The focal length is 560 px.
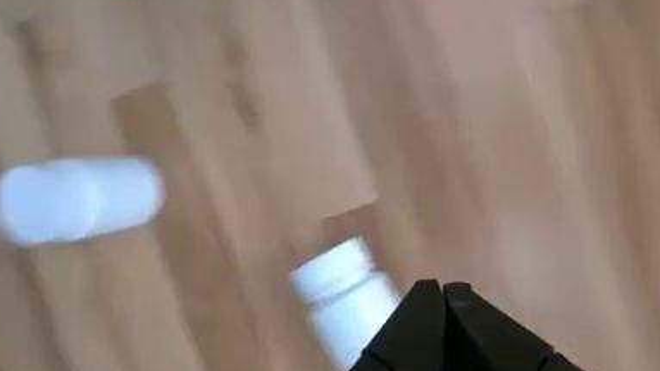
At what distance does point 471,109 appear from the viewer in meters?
0.264

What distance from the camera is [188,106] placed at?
318 millimetres

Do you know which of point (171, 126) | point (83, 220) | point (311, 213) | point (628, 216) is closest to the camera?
point (628, 216)

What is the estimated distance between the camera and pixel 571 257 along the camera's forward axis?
0.253 metres

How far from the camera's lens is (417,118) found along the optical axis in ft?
0.899

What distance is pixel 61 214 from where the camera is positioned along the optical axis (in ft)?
0.871

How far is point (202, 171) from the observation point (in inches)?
12.58

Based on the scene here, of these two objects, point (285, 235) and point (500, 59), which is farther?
point (285, 235)

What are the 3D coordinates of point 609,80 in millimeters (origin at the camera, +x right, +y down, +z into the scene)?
(126, -48, 241)

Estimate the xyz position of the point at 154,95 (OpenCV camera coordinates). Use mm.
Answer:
(-96, -49, 325)

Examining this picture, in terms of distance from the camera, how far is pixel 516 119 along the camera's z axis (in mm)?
257

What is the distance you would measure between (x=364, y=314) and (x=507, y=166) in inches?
3.81

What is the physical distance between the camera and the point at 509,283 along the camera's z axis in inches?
10.41

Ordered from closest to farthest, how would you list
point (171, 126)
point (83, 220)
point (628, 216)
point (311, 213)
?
point (628, 216)
point (83, 220)
point (311, 213)
point (171, 126)

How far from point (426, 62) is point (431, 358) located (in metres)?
0.218

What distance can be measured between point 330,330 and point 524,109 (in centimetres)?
13.6

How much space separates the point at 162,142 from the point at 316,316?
0.138m

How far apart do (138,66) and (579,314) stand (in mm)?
268

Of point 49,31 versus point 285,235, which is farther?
point 49,31

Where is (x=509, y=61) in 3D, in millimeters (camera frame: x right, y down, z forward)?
(84, -58, 256)

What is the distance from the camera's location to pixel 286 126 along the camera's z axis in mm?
300

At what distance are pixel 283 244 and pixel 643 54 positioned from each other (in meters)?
0.199

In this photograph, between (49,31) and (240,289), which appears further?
(49,31)
